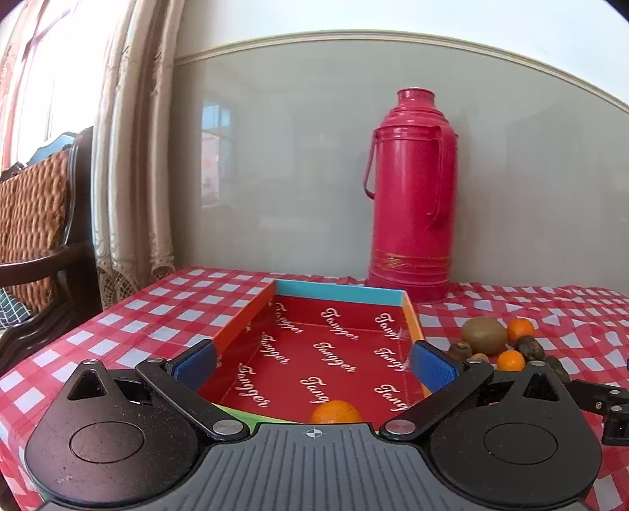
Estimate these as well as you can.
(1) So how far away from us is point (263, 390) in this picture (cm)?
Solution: Close to 24.3 cm.
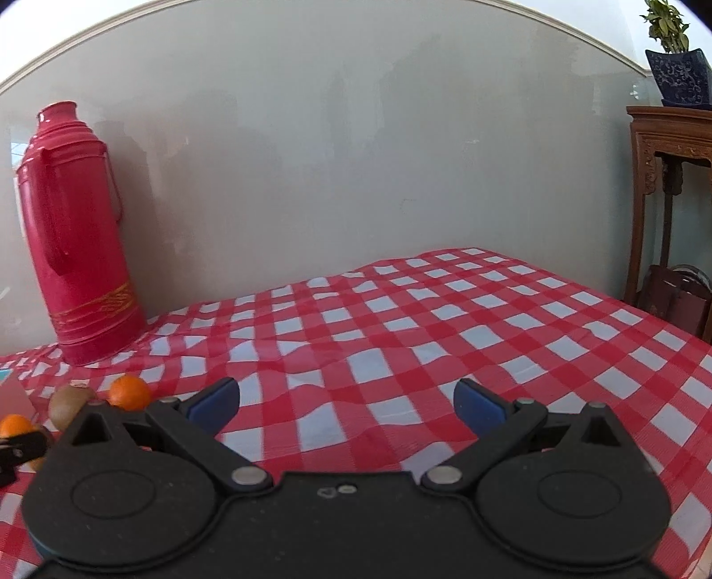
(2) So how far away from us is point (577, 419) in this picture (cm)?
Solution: Close to 7.1 cm.
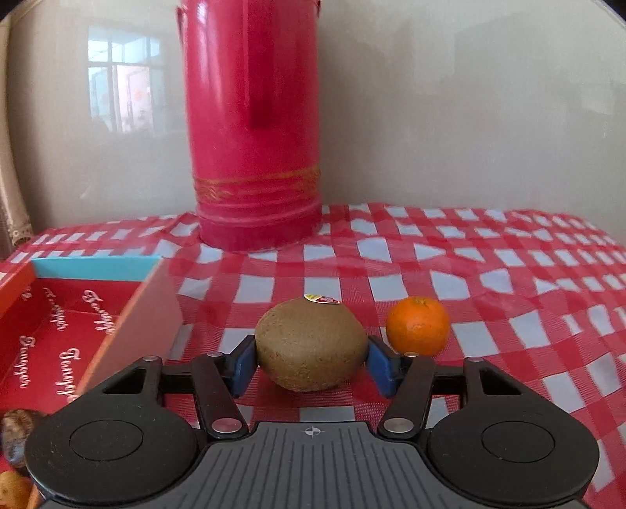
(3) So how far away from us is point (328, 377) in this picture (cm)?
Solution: Close to 12.7 cm.
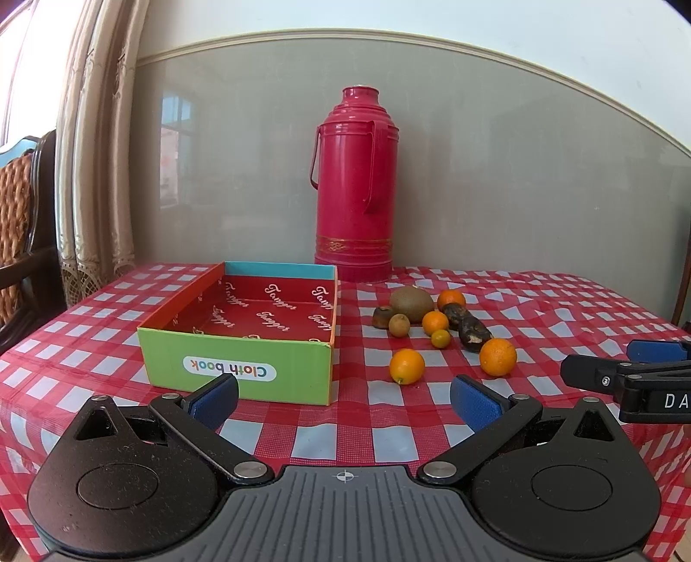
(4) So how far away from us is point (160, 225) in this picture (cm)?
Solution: Close to 67.5 cm.
